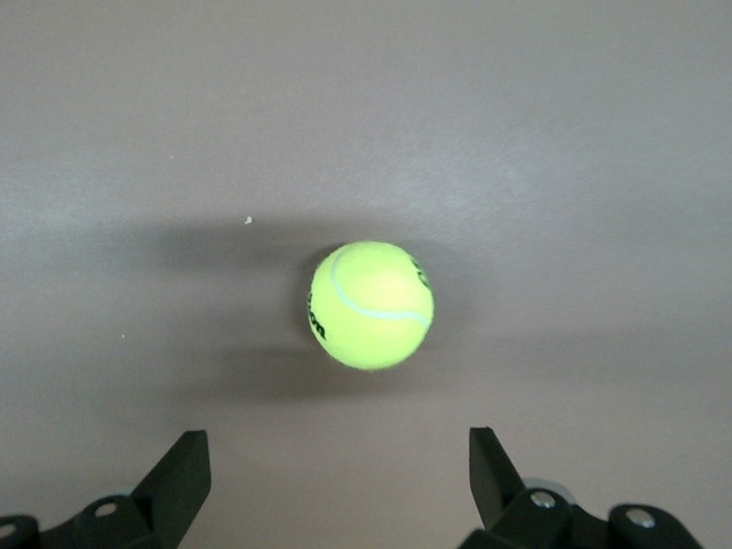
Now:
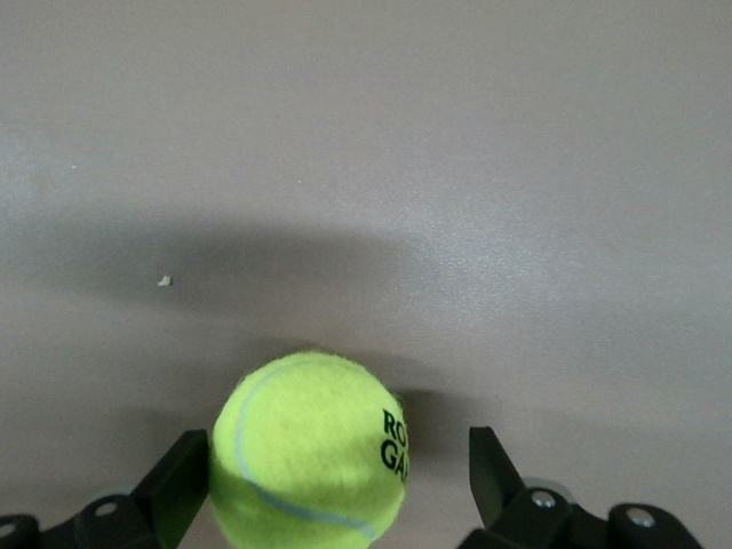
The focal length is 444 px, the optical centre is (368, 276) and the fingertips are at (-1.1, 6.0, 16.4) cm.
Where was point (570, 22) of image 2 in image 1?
out of view
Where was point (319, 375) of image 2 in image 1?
[370, 250]
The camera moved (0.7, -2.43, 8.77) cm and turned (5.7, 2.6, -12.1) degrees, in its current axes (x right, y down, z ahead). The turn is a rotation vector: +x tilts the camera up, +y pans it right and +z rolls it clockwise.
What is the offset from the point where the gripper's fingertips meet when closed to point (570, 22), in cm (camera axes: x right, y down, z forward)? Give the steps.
Match in image 1: out of view, so can't triangulate
Depth ≈ 18.3 cm
Right of the camera ≈ 8.4 cm
Down from the camera ≈ -10.6 cm
Offset = (right, down, depth) − fingertips = (8.4, -10.6, 18.3) − (-1.1, 6.0, 16.4) = (9.5, -16.6, 1.9) cm
Between the fingers? no
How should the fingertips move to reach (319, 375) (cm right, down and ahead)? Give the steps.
Match in image 1: (370, 250)
Lens distortion: small
Without the rotation = (370, 250) rotated by (-5.7, -2.6, 12.1) degrees = (351, 293)
Shift in y = 293 − 375 = -82 px
Pixels from centre = 293 − 276 = 17 px
Depth = (focal length × move down − pixels from centre × move ahead) ÷ shift = (444 × (-2.43) − 17 × 8.77) ÷ (-82) = (-1078.92 − 149.09) ÷ (-82) = -1228.01 ÷ (-82) = 15.0 cm
Right of the camera = (x − centre x) × depth ÷ focal length = (319 − 368) × 15.0 ÷ 444 = -1.7 cm
Down from the camera = (y − centre y) × depth ÷ focal length = (375 − 276) × 15.0 ÷ 444 = 3.3 cm
Offset = (right, down, depth) − fingertips = (-1.7, 3.3, 15.0) − (-1.1, 6.0, 16.4) = (-0.6, -2.7, -1.4) cm
Between the fingers? no
